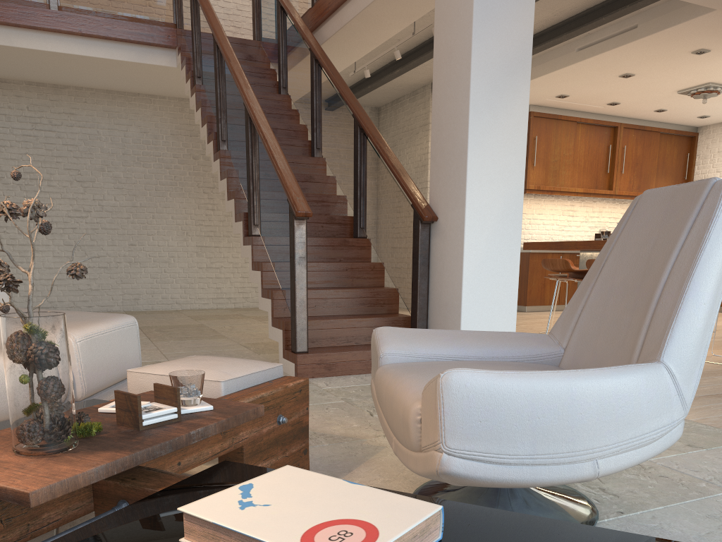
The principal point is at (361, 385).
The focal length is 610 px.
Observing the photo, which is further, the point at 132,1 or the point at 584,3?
the point at 132,1

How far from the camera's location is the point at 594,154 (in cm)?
904

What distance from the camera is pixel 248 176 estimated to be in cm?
465

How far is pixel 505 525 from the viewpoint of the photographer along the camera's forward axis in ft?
3.35

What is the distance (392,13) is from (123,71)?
3.54 meters

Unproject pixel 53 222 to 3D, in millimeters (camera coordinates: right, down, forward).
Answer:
(-4002, -2123, 8011)

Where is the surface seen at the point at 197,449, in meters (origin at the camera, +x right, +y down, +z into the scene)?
(-0.44, 0.17, 1.66)

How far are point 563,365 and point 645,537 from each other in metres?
1.20

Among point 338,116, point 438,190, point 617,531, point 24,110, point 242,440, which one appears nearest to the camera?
point 617,531

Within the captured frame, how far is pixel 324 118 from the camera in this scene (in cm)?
561

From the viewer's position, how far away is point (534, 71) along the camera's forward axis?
717 centimetres

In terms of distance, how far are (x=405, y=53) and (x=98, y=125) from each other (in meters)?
4.08

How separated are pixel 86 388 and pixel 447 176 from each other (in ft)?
8.65

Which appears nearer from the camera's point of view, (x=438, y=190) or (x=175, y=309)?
(x=438, y=190)

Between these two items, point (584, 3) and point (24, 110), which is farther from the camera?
point (24, 110)

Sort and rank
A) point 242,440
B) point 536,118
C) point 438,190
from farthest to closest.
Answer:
point 536,118 > point 438,190 > point 242,440

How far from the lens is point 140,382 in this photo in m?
2.04

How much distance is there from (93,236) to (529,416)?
817 centimetres

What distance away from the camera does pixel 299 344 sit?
13.0ft

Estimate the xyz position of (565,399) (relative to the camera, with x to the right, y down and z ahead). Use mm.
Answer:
(468, 31, 1405)

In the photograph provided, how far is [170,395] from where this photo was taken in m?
1.49

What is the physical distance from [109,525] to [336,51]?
656cm

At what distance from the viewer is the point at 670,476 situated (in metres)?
2.24
